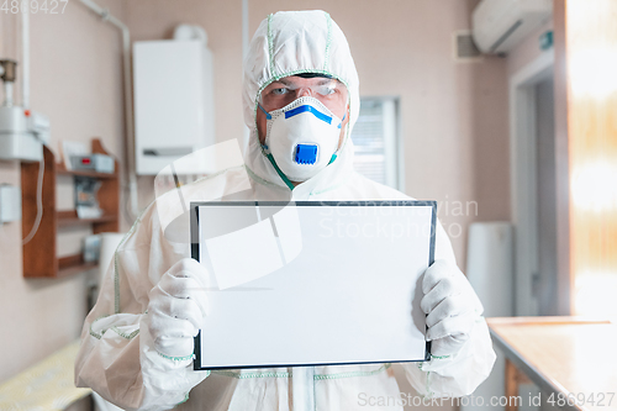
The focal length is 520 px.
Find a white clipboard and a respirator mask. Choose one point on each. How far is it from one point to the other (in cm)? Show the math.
White clipboard: pixel (311, 282), depth ≈ 71.7 cm
Respirator mask: pixel (302, 128), depth ≈ 75.6 cm
Difference across the image ≈ 21.7 cm
Depth difference = 75.6 - 71.7 = 3.9 cm
Straight-line distance = sqrt(difference across the image^2 + depth difference^2) = sqrt(21.7^2 + 3.9^2) = 22.0 cm
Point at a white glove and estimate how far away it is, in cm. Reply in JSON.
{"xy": [178, 307], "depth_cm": 67.8}
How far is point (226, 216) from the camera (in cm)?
68.7
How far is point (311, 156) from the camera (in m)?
0.763
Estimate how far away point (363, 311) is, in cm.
72.1
